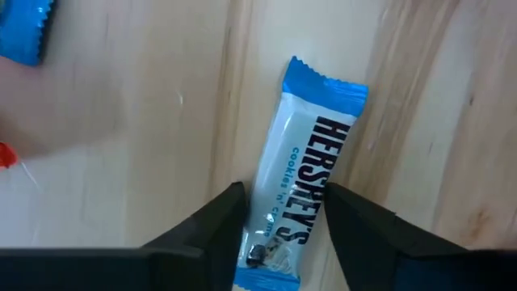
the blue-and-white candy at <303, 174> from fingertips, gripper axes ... 0.4 cm right / 1.7 cm up / 1.7 cm back.
